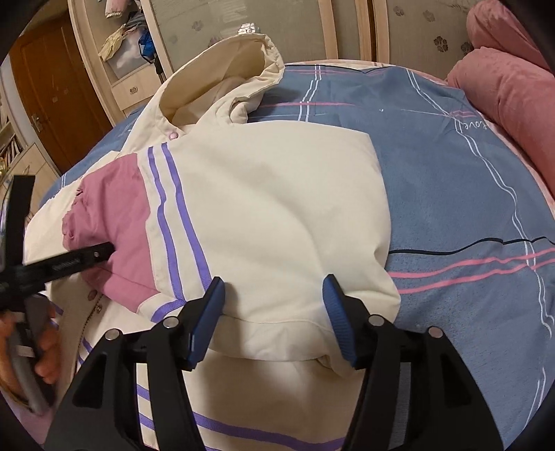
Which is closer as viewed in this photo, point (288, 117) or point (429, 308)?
point (429, 308)

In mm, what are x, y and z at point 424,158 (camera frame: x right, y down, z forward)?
(194, -89, 218)

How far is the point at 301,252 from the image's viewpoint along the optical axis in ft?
0.42

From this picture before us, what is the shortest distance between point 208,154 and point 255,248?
0.321 feet

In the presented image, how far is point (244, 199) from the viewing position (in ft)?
0.49

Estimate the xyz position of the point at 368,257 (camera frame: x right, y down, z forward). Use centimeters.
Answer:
(5.2, 1.7, 11.0)

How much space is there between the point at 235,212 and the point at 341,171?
3.14 inches

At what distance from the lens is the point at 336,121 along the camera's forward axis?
0.30 meters

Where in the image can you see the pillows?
[513, 83]

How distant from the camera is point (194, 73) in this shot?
0.913 ft

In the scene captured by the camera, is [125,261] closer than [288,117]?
Yes

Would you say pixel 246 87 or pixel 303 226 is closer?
pixel 303 226

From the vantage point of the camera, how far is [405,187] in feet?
0.63

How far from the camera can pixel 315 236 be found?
127mm

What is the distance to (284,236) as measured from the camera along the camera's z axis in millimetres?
133

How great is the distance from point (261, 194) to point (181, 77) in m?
0.29

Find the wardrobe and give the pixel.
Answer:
(242, 27)

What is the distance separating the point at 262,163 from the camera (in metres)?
0.16

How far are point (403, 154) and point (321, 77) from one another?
39.4 cm

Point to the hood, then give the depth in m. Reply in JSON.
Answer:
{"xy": [222, 86], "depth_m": 0.334}

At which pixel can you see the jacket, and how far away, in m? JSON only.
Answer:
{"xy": [277, 215], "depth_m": 0.141}

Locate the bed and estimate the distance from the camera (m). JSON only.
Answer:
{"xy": [451, 194], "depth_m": 0.175}
